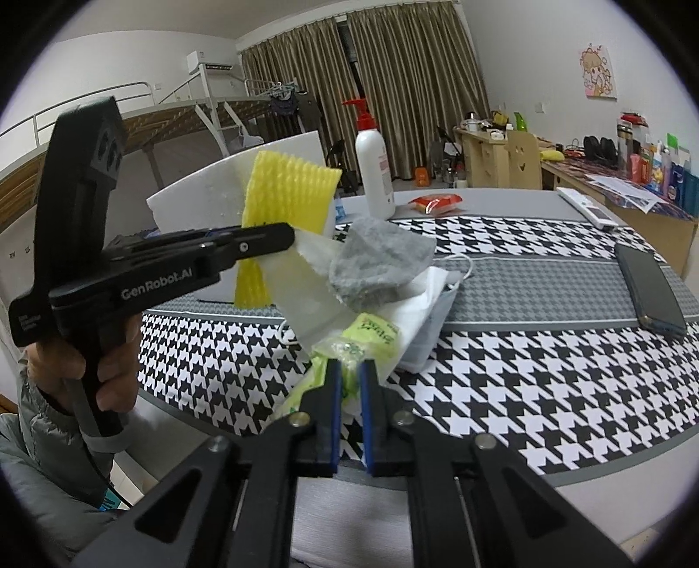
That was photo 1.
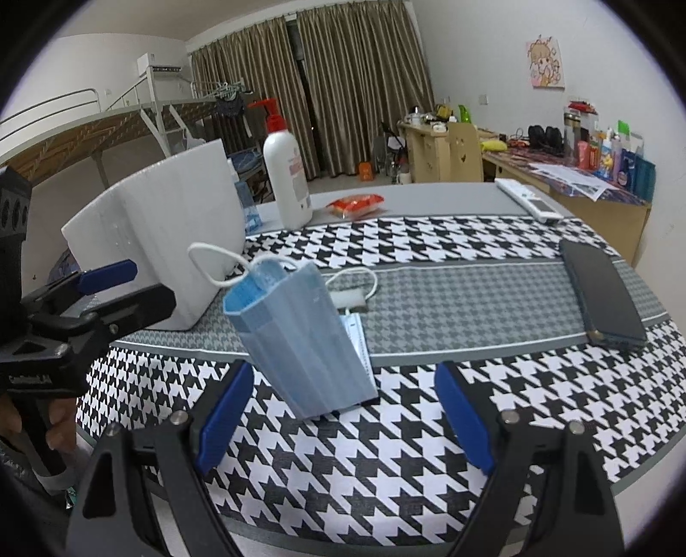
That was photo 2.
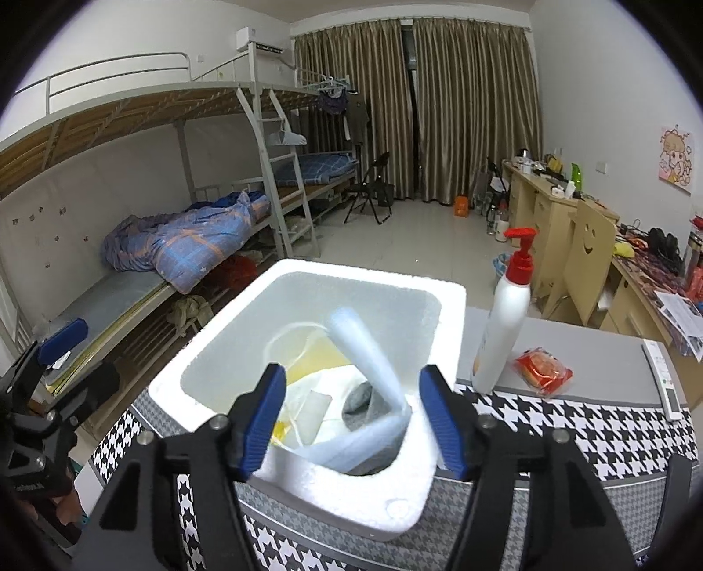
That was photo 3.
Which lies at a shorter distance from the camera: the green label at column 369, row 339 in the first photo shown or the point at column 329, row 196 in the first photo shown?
the green label at column 369, row 339 in the first photo shown

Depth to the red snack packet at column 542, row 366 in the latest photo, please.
around 27.9 centimeters

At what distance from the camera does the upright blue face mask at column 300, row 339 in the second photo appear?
around 11.6 centimeters

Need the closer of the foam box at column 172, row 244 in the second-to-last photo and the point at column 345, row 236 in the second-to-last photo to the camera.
the foam box at column 172, row 244 in the second-to-last photo

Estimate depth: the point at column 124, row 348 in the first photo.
around 10.9 centimeters

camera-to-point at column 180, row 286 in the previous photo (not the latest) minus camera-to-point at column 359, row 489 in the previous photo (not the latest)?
around 10.7 centimeters

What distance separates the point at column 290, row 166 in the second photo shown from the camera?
around 32.4 centimeters

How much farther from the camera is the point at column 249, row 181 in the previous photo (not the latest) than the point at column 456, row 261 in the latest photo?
101.6 centimeters

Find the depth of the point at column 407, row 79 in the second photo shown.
around 258.6 centimeters

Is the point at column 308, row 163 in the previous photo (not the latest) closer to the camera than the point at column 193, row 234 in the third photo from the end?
no

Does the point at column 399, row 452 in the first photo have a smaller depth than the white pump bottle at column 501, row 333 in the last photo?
yes

